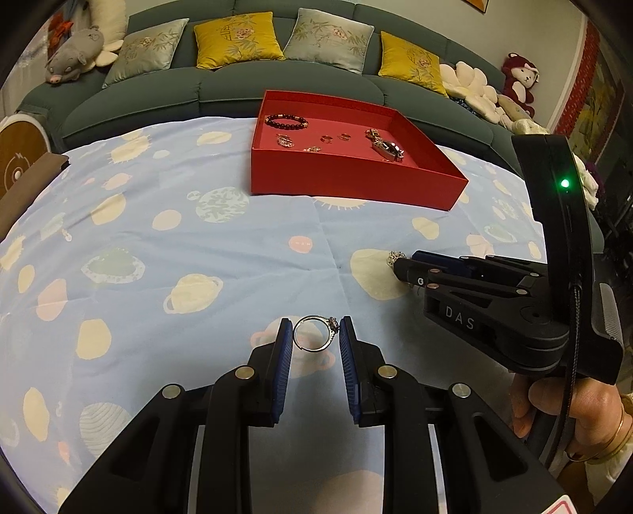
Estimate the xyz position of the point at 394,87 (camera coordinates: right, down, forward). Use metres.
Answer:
(0.339, -0.792, 0.840)

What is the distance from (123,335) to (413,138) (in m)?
0.437

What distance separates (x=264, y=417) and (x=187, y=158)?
301mm

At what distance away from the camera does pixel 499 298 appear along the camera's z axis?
88 mm

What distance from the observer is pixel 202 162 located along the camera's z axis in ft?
0.827

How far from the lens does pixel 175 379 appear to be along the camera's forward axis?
0.389 ft

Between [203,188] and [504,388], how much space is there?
0.341 meters

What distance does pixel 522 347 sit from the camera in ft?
0.225

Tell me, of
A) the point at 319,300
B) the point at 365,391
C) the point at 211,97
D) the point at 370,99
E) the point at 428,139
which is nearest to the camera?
the point at 365,391

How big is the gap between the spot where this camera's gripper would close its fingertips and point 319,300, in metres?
0.042

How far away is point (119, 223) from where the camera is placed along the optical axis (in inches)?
7.02

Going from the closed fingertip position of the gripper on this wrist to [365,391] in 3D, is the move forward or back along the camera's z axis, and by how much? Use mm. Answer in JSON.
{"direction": "back", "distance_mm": 59}

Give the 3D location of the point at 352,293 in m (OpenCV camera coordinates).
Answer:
(0.026, 0.020, 0.179)

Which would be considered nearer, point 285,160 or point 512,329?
point 512,329

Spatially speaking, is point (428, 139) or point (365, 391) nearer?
point (365, 391)

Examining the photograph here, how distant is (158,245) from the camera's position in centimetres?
17.4

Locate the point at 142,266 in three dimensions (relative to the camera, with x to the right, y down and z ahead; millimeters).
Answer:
(-140, 0, 159)

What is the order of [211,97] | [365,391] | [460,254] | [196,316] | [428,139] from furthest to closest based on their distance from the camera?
[211,97], [428,139], [460,254], [196,316], [365,391]

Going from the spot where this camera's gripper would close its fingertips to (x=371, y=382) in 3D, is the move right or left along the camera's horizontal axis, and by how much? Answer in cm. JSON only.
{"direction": "right", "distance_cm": 1.8}

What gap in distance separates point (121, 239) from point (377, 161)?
0.816ft

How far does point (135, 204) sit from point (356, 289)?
0.762 ft

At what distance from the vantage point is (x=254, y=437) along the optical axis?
0.109 m

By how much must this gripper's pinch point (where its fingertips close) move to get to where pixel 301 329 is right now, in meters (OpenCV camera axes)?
(-0.011, 0.007, 0.025)

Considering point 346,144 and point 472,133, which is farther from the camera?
point 472,133

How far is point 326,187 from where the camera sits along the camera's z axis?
232mm

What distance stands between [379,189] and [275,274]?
14.2 cm

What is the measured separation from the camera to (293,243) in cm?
19.9
